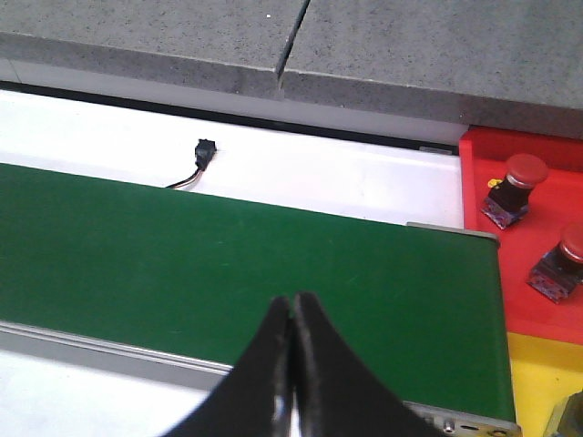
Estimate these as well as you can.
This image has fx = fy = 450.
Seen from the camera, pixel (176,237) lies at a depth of 15.1 in.
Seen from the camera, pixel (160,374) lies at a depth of 14.1 in.
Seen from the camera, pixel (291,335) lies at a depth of 3.6 in.
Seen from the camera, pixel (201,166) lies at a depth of 20.6 in.
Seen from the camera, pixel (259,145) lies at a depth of 21.9 in.
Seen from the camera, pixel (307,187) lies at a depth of 20.2 in.
